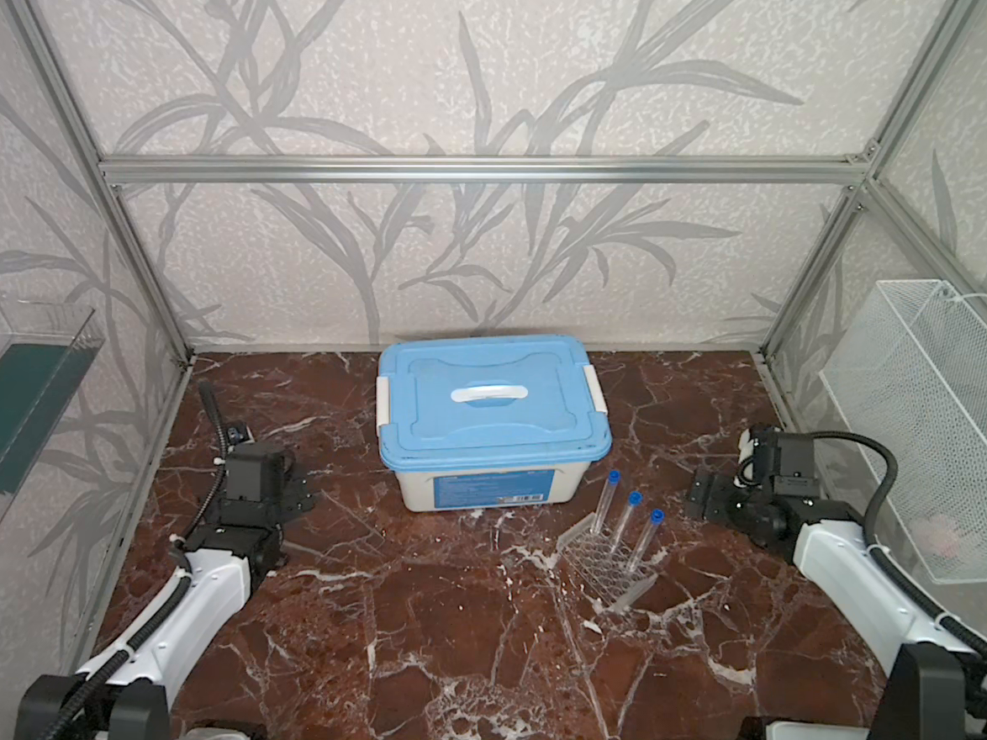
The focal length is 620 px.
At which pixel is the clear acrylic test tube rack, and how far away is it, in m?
(613, 578), 0.907 m
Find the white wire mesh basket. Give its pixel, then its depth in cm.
(981, 474), 64.3 cm
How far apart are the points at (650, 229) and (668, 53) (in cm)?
28.9
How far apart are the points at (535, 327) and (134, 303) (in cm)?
75.2
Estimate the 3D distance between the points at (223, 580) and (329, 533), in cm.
41.6
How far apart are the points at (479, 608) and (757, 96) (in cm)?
85.2
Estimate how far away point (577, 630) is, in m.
0.885
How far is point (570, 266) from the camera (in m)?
1.144
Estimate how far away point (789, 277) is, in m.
1.155
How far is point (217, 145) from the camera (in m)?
0.954
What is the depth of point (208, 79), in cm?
87.8
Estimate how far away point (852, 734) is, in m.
0.523
